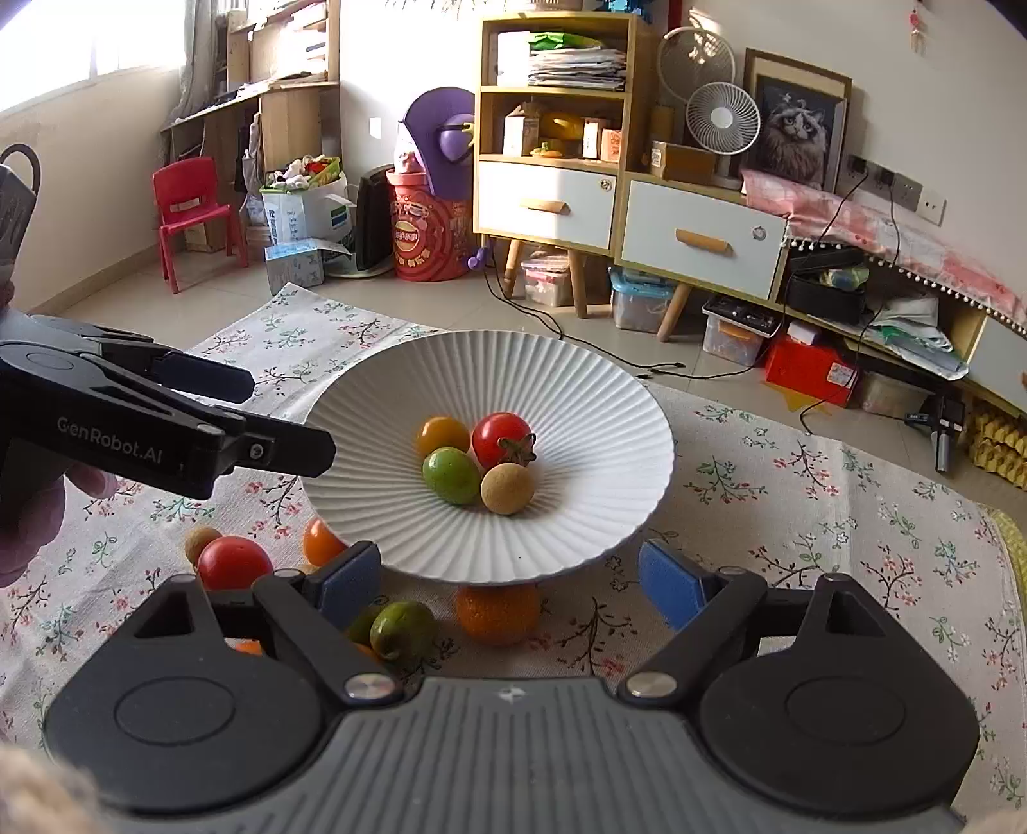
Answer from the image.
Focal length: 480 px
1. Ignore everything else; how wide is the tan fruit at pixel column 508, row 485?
2.7 centimeters
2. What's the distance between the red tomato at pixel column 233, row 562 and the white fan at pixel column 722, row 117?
119.1 centimeters
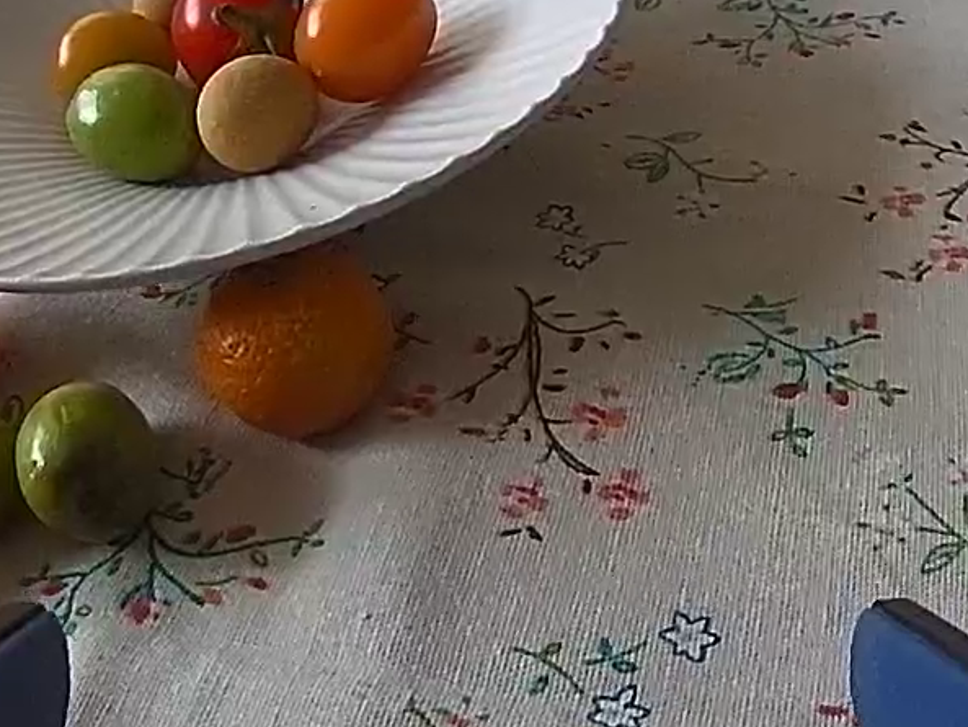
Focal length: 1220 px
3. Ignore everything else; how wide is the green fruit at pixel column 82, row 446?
2.5 centimeters
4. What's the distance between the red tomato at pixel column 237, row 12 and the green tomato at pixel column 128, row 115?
3.5 centimeters
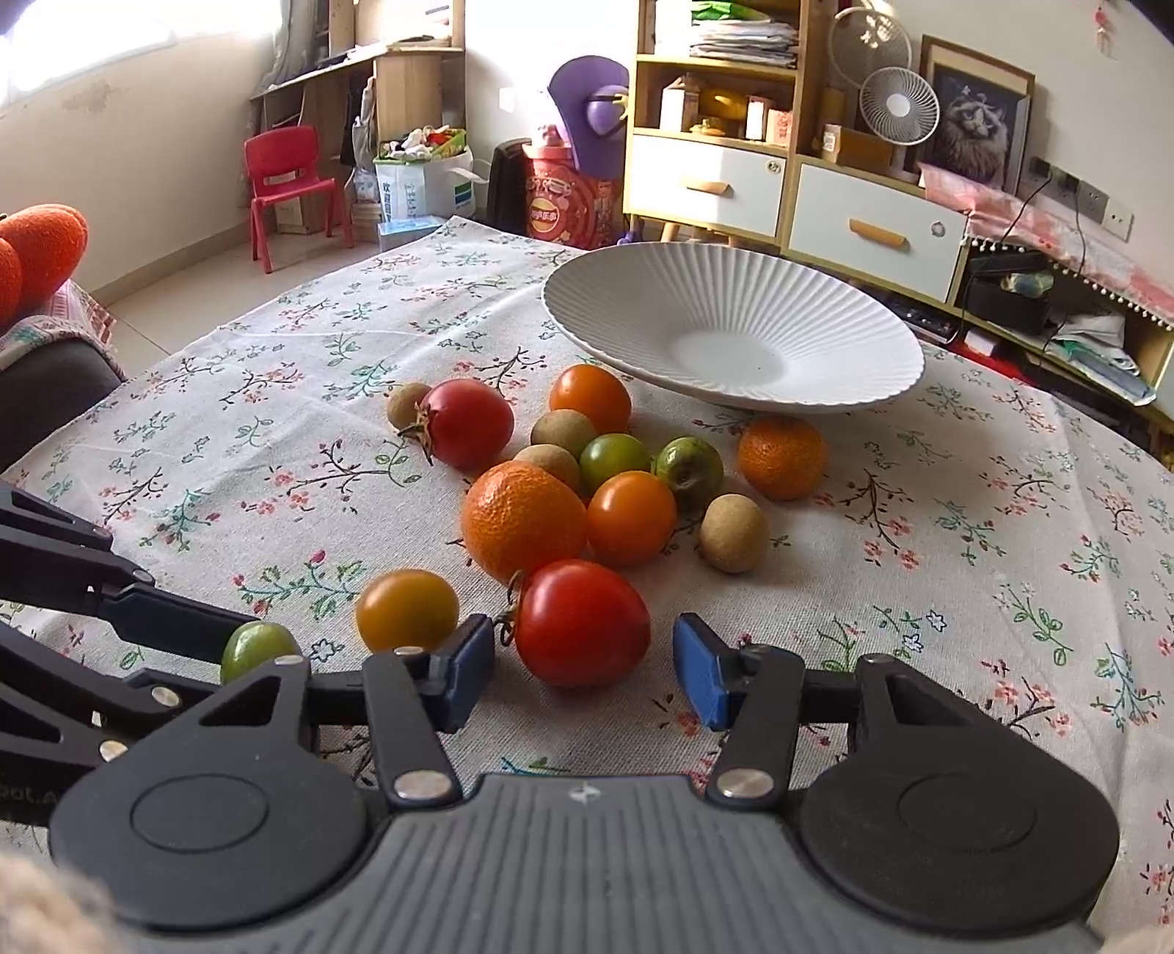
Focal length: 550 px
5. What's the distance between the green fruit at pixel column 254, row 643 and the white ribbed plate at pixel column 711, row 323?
29.8 centimeters
